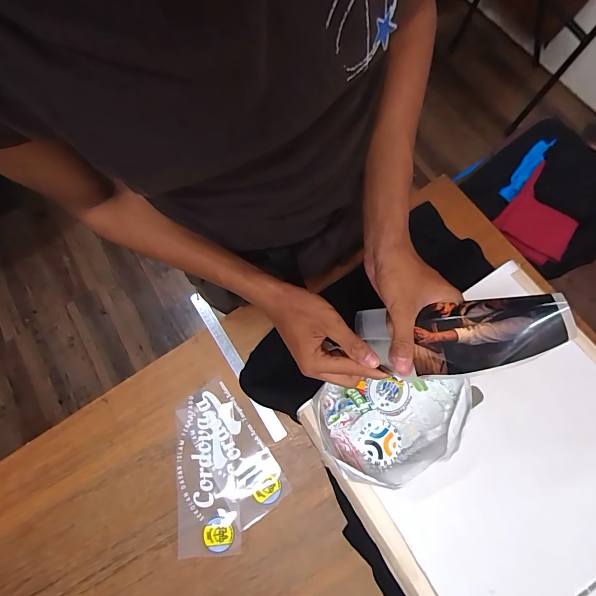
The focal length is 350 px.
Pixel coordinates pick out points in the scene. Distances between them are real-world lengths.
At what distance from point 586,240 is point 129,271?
1676 millimetres

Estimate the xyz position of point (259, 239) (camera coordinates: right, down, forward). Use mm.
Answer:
(-44, -67, 409)

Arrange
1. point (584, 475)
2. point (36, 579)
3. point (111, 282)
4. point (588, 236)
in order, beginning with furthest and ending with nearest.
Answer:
point (111, 282) → point (588, 236) → point (36, 579) → point (584, 475)

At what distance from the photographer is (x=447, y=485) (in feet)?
1.534

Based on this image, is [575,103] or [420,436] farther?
[575,103]

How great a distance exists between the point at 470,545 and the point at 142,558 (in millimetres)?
531

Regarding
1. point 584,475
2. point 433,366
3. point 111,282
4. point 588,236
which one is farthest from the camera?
point 111,282

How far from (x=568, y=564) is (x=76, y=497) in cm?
76.3

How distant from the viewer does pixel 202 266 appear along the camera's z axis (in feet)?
1.319

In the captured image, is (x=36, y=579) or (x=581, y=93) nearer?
(x=36, y=579)

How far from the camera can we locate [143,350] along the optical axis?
152.1 centimetres

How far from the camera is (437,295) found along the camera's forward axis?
0.355 meters

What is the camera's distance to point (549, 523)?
0.439 meters

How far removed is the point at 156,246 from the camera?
1.366 ft

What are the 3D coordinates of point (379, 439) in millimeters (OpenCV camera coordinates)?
(107, 186, 465)

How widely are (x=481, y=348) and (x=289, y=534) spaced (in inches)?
19.43

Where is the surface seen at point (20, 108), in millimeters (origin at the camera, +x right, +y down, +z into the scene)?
(-178, -122, 227)

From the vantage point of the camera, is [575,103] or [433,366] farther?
[575,103]

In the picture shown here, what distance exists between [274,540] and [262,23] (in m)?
0.700

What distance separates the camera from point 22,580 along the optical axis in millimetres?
616

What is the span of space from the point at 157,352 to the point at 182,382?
2.967 feet

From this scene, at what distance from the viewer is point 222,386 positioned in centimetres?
68.5

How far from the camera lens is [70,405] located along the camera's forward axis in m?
1.468
